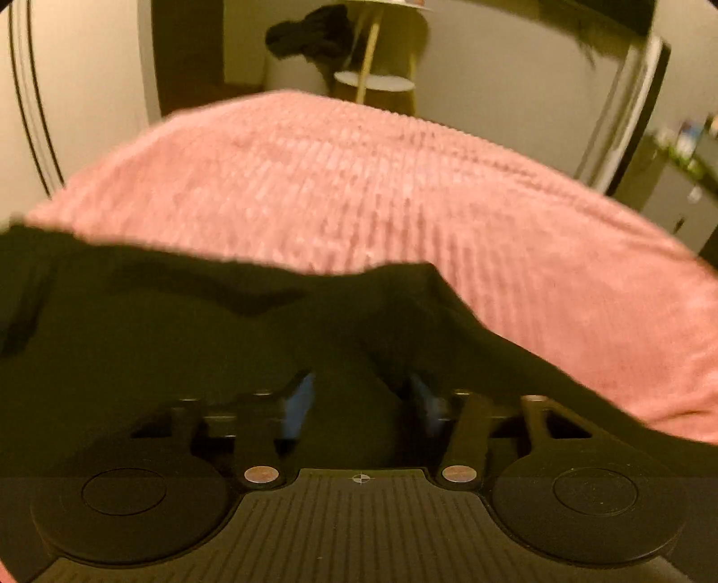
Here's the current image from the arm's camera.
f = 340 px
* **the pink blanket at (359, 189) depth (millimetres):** 300
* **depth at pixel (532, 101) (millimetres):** 1292
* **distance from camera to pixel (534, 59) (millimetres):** 1141
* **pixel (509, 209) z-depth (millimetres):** 313
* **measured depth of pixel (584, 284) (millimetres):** 259
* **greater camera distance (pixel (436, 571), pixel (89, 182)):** pixel (89, 182)
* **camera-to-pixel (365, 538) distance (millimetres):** 45
